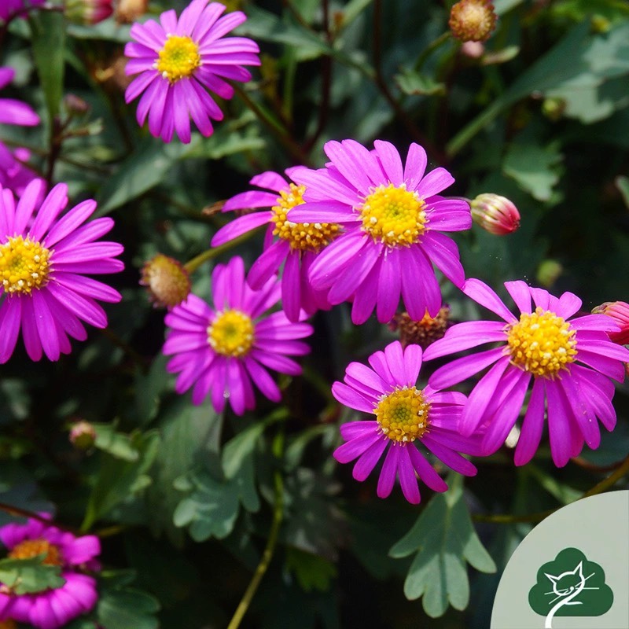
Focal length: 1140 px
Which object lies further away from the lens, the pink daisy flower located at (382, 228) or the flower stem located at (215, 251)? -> flower stem
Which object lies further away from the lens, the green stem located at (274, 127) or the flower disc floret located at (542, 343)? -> green stem
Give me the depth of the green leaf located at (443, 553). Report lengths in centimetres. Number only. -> 16.0
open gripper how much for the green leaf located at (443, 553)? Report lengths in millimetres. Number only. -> 14
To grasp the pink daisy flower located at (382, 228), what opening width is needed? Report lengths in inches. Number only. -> 1.0
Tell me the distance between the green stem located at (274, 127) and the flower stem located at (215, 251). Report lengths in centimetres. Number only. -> 2.5
